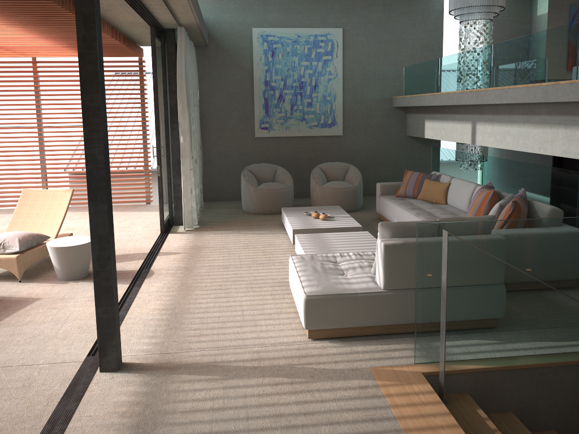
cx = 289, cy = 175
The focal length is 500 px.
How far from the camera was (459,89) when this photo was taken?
740 cm

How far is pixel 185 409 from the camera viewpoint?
2926mm

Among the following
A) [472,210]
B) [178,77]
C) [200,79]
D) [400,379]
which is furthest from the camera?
[200,79]

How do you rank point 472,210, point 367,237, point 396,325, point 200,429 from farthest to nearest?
point 367,237 > point 472,210 > point 396,325 > point 200,429

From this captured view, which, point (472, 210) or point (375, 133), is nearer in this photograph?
point (472, 210)

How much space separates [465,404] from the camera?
3224 mm

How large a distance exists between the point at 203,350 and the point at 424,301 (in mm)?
1625

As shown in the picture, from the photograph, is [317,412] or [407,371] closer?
[317,412]

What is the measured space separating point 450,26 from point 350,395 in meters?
8.62

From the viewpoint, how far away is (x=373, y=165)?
10006 mm

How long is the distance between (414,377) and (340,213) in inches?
159

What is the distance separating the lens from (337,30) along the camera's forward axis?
956 cm

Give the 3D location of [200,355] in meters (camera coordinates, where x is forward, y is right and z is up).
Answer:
(3.58, -0.64, -1.29)

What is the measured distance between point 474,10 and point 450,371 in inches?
299

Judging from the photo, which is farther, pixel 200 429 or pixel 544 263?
pixel 544 263

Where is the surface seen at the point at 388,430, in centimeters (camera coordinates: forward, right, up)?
(271, 54, -139)

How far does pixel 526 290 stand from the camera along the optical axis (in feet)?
11.3

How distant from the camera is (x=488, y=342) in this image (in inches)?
136

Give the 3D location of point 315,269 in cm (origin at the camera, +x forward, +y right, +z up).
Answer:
(418, 22, -79)

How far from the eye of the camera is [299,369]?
11.0 feet

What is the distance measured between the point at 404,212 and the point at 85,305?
4040 mm

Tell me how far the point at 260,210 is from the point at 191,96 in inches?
86.4

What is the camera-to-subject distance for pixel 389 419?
2812 mm
